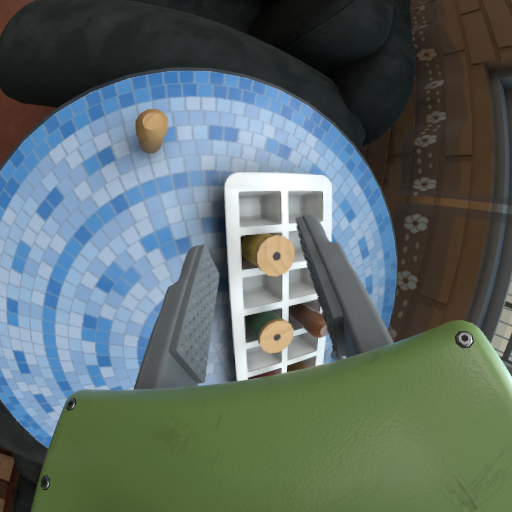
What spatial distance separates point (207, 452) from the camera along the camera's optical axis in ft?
0.115

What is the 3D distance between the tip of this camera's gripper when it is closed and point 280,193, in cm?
8.3

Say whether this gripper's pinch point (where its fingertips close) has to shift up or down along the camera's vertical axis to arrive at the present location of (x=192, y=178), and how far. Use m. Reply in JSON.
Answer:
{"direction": "up", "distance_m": 0.057}

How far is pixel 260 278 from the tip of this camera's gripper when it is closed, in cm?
11.3

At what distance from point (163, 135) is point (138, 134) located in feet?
0.054

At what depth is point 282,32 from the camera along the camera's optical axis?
32.0 centimetres

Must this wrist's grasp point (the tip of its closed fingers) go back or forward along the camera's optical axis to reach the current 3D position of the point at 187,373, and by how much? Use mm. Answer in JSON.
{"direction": "back", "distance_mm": 63}

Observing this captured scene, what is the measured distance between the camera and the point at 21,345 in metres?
0.167

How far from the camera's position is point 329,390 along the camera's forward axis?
0.040 meters

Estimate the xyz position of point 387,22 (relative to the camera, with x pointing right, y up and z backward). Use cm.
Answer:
(21.4, 38.0, -25.5)

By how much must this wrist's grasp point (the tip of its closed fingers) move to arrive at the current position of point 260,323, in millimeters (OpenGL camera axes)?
(5, -67, -68)

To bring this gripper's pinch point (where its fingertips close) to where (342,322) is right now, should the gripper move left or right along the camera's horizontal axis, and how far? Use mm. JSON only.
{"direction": "right", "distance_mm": 26}

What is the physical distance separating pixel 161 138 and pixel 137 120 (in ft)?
0.071

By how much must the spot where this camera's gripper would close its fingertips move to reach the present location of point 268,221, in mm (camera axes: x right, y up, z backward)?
(12, 21, -83)

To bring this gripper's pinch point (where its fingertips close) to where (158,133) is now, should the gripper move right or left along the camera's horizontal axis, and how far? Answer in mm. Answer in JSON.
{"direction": "left", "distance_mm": 60}

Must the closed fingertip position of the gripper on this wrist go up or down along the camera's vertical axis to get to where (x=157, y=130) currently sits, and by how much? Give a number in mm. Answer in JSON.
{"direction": "up", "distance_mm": 68}

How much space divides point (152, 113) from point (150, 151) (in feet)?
0.172

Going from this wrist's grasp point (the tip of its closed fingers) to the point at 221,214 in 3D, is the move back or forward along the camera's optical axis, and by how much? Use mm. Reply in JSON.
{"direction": "forward", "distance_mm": 81}

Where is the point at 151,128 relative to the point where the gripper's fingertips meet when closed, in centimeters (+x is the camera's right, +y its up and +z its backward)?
(-6.3, 6.8, 1.1)

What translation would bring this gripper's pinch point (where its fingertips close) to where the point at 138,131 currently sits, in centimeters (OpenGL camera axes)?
(-7.3, 6.8, 0.9)
